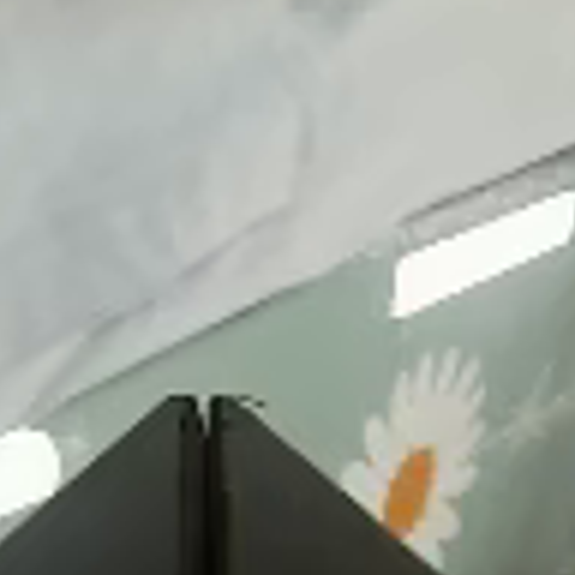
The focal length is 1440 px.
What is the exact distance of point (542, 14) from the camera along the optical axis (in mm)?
493

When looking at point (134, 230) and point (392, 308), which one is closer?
point (134, 230)

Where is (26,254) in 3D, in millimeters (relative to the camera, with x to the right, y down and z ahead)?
(-51, -6, 280)

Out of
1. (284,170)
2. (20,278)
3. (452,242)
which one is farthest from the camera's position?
(452,242)

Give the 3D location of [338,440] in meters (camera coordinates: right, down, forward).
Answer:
(0.017, 0.052, 0.493)

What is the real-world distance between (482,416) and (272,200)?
0.269 m

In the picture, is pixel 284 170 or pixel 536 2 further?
pixel 536 2

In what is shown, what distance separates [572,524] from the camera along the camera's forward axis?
28.80 inches

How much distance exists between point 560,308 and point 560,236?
40 mm

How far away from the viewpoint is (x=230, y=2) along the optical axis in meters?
0.317

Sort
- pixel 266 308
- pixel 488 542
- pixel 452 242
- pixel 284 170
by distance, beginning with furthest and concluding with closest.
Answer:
pixel 488 542
pixel 452 242
pixel 266 308
pixel 284 170

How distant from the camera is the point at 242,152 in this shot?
1.097ft

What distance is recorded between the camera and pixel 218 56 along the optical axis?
32.1cm

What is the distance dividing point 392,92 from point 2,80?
16.0 cm

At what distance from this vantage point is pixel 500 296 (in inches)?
22.56

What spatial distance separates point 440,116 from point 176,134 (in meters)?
0.144

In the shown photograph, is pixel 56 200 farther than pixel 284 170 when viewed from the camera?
No

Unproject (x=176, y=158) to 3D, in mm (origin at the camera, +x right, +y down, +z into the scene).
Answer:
(-25, -29, 317)

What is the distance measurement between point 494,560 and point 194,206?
0.375m

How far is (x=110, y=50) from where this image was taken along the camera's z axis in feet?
0.953

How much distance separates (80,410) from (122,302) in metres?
0.061

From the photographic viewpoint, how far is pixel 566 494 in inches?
28.04

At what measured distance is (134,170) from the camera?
306 mm
